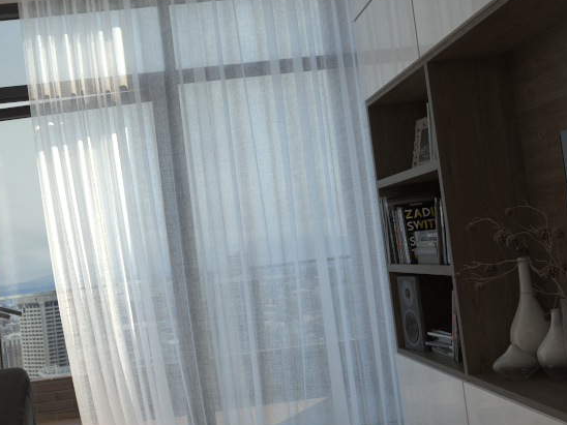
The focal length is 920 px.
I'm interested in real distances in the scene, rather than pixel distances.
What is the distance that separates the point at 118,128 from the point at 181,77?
16.2 inches

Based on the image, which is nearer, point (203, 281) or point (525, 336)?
point (525, 336)

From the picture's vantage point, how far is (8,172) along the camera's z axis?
493 centimetres

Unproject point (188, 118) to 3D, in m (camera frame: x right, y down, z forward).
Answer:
(-0.49, -0.49, 4.70)

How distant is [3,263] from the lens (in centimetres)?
492

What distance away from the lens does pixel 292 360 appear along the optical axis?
4.71 metres

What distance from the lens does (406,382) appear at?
4193 millimetres

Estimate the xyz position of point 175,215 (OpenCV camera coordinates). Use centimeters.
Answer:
(-54, 2, 458)

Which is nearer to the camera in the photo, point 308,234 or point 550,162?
point 550,162

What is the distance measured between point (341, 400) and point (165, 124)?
64.5 inches

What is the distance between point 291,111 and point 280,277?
860 millimetres

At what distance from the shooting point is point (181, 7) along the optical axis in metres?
4.72

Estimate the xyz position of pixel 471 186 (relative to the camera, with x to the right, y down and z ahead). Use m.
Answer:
(0.68, -0.10, 3.38)

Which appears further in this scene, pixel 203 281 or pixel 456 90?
pixel 203 281

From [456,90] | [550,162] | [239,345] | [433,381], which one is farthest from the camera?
[239,345]

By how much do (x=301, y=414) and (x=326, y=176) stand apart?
1196 millimetres

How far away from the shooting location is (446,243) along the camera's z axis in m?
3.49

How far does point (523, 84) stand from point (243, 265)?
71.9 inches

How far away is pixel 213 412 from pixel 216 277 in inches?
26.8

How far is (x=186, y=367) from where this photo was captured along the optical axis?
15.2 feet

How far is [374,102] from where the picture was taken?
4.27 m

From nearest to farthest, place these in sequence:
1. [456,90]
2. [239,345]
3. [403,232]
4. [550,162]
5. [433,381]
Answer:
[550,162] < [456,90] < [433,381] < [403,232] < [239,345]

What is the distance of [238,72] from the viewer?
4651mm
